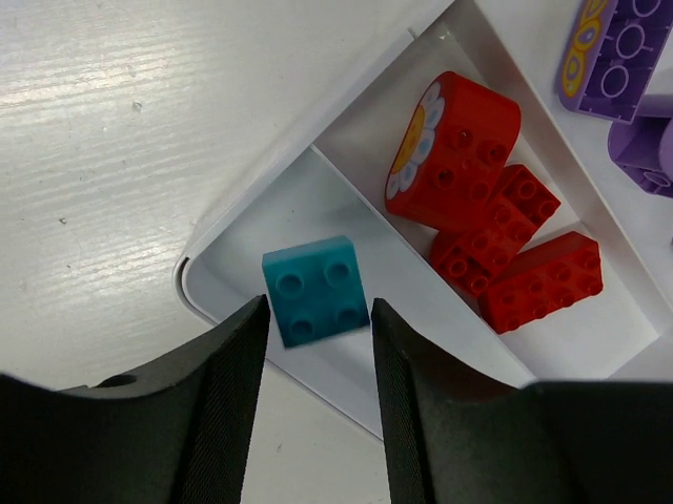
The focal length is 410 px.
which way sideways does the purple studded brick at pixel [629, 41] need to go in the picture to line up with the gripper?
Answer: Left.
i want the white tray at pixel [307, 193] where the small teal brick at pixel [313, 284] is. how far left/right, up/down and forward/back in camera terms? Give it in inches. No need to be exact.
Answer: Right: 0 inches; down: 2 inches; back: 2 inches.
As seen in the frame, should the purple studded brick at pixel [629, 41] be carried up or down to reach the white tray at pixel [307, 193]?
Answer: Down.
